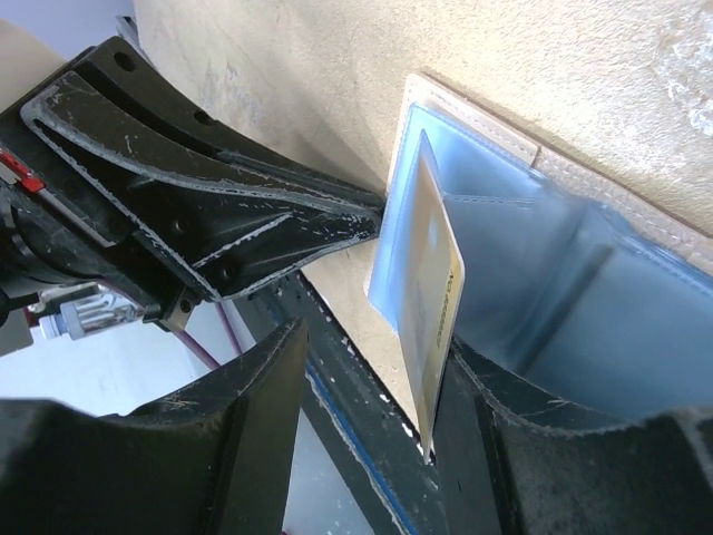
<question>how far past the surface at <373, 55> is the surface at <157, 343>, depth-wise
Spell it out.</question>
<answer>Two hundred forty-eight centimetres</answer>
<question>Measured from the camera, is the surface at <309, 389> farther than the surface at <179, 101>?</question>
<answer>Yep</answer>
<question>From the camera's viewpoint, is the surface at <236, 270> closer in than the surface at <525, 253>?</question>
<answer>Nope</answer>
<question>At what distance from the camera does the surface at <354, 273> appear? Spell it out.</question>
<answer>Twenty-two centimetres</answer>
